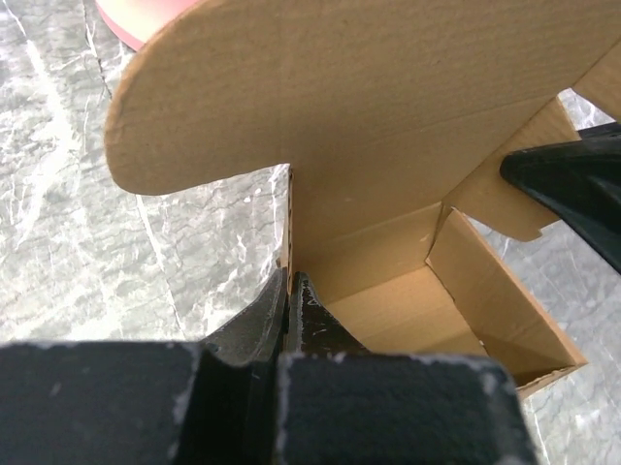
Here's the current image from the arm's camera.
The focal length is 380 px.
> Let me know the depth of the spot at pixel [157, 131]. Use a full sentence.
In this image, the depth of the spot at pixel [157, 131] is roughly 8.4 centimeters.
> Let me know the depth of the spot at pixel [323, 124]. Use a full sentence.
In this image, the depth of the spot at pixel [323, 124] is roughly 10.4 centimeters.
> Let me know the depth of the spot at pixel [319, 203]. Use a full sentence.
In this image, the depth of the spot at pixel [319, 203] is roughly 15.4 centimeters.
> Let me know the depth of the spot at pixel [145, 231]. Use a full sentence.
In this image, the depth of the spot at pixel [145, 231] is roughly 25.0 centimeters.
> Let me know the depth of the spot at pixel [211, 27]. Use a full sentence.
In this image, the depth of the spot at pixel [211, 27] is roughly 6.6 centimeters.
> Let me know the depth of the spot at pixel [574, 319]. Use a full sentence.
In this image, the depth of the spot at pixel [574, 319] is roughly 29.1 centimeters.
